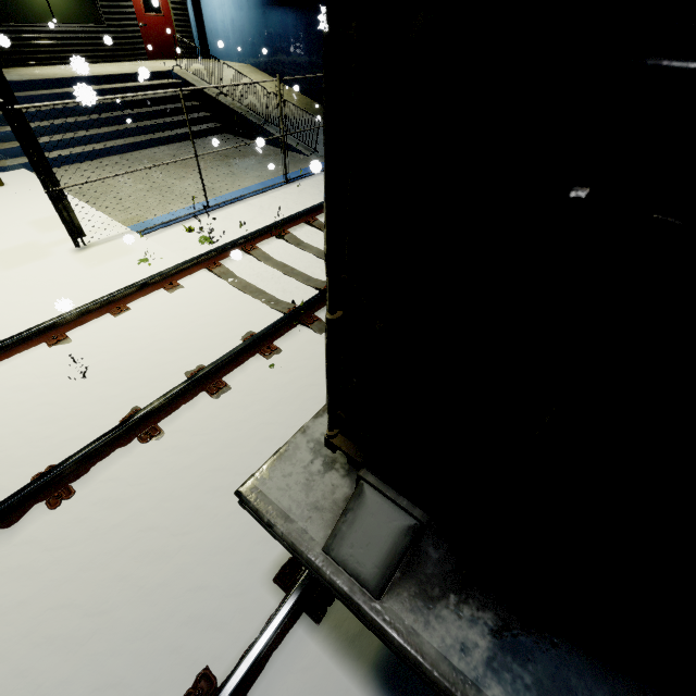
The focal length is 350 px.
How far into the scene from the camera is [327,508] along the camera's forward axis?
1521mm

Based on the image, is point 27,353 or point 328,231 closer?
point 328,231

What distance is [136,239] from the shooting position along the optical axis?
614 centimetres

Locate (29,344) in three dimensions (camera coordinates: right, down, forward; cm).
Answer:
(-378, -5, 414)

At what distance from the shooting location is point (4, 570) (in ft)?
8.31

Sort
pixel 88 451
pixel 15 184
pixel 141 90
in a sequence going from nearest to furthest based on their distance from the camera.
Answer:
pixel 88 451, pixel 15 184, pixel 141 90

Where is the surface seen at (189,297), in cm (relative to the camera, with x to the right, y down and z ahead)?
(-226, -72, 496)

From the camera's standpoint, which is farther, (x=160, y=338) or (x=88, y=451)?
(x=160, y=338)

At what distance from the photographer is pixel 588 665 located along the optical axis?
3.87 feet

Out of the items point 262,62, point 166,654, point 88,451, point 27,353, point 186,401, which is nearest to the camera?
point 166,654

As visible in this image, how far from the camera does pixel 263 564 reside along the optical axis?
261 centimetres

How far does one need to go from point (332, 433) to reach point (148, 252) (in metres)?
5.58

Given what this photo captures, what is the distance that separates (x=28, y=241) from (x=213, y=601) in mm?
6759

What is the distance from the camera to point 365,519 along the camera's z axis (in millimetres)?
1343

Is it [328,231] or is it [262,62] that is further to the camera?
[262,62]

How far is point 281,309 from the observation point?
4.86 meters

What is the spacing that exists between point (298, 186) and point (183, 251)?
3.32 m

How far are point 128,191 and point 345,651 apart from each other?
9432 mm

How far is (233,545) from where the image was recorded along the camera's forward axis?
2701 millimetres

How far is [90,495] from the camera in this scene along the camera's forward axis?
9.64ft

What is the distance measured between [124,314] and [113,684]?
3860 millimetres

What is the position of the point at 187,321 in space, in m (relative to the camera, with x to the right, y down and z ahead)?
(-2.12, -0.35, 4.59)

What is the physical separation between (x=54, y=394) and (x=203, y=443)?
1.80 m
